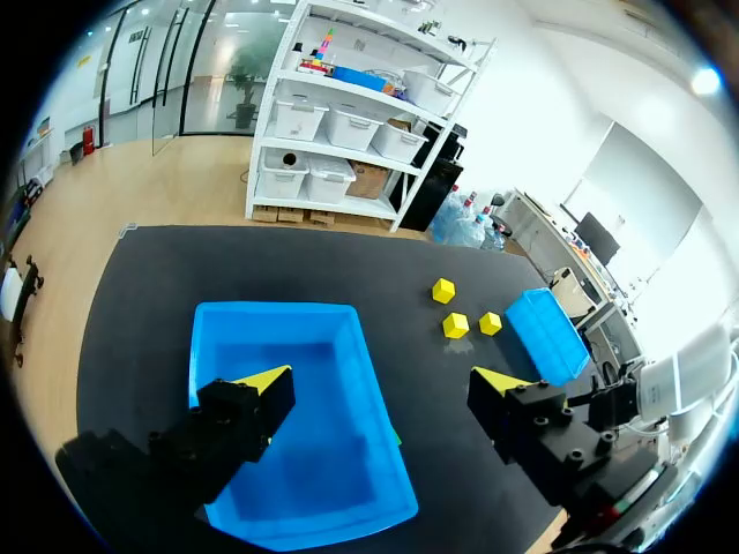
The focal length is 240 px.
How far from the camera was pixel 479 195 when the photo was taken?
2.506 meters

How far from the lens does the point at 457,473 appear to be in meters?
0.231

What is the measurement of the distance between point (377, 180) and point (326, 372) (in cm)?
164.5

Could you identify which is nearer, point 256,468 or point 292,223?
point 256,468

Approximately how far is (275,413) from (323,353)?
20.1cm

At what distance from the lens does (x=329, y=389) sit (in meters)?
0.257

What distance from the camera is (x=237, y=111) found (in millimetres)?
1929

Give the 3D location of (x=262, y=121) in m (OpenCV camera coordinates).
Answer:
(-0.624, -0.849, 0.970)

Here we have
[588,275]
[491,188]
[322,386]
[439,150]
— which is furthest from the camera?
[491,188]

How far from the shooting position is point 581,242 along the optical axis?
6.938 ft

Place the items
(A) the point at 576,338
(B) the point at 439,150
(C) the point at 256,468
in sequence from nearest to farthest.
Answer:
(C) the point at 256,468, (A) the point at 576,338, (B) the point at 439,150

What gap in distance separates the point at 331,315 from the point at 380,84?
4.502 ft

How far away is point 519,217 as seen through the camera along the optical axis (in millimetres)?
3089

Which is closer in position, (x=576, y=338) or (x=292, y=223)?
(x=576, y=338)

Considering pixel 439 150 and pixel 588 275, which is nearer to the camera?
pixel 439 150

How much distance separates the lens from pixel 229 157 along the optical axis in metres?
1.791

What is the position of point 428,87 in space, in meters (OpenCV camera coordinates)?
(0.284, -1.149, 1.071)

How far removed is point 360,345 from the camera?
0.239 metres

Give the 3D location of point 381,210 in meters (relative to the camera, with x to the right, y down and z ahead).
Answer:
(0.007, -0.538, 1.777)

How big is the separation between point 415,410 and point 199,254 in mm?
384

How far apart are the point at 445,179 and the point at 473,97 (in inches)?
37.02

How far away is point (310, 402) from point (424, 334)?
0.675ft

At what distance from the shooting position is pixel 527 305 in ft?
1.473
